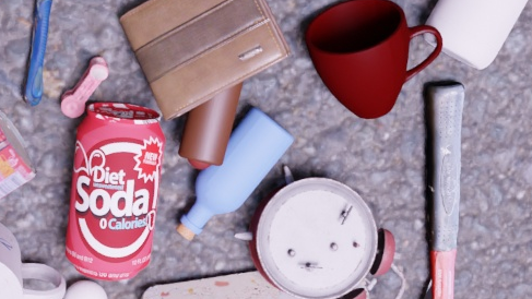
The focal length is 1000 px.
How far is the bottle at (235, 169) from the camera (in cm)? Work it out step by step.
Edges: (275, 121), (184, 237)
Real size ≈ 13.2 cm
Apparent size = √((275 − 184)² + (237 − 121)²) = 147 px
Distance from the camera = focal length × real size / apparent size = 1000 × 13.2 / 147 = 89.8 cm
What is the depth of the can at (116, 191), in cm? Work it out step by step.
Edges: (124, 103), (104, 280)
Real size ≈ 15.3 cm
Apparent size = √((124 − 104)² + (280 − 103)²) = 178 px
Distance from the camera = focal length × real size / apparent size = 1000 × 15.3 / 178 = 86.0 cm
